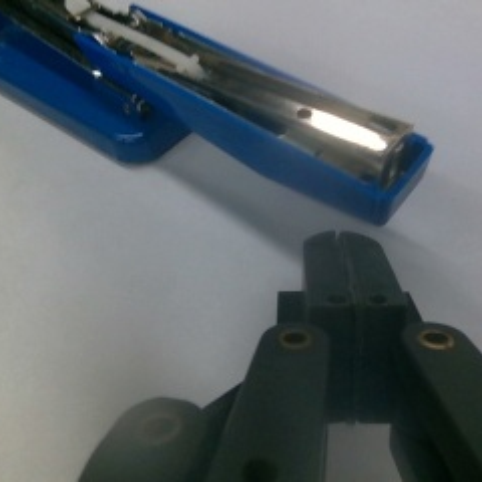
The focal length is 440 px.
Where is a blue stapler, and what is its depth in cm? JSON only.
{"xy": [131, 81], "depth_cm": 13.4}
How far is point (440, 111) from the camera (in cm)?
16.8
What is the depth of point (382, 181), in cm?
10.1
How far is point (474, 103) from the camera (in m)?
0.170
